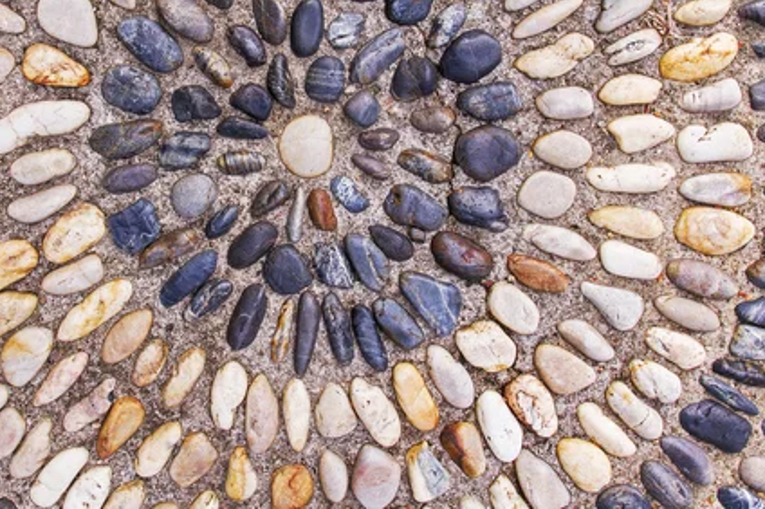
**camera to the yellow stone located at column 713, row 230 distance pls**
roughly 60.8 cm

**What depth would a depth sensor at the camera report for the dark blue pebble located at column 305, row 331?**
roughly 61.2 cm

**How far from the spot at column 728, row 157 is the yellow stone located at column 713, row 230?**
roughly 4.3 cm

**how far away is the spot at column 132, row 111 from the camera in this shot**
roughly 60.2 cm

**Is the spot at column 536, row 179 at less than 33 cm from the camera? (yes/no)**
no

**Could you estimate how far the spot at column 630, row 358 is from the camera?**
roughly 61.9 cm

